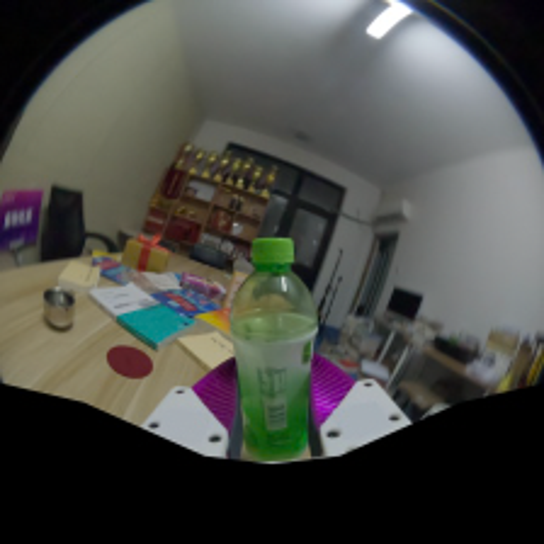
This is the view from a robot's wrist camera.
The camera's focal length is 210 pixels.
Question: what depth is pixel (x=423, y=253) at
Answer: Approximately 217.2 cm

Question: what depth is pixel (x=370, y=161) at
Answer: Approximately 289.3 cm

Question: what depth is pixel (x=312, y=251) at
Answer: Approximately 373.4 cm

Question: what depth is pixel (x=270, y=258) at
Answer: Approximately 10.4 cm

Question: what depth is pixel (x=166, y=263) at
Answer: Approximately 82.3 cm

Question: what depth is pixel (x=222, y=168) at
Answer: Approximately 308.8 cm

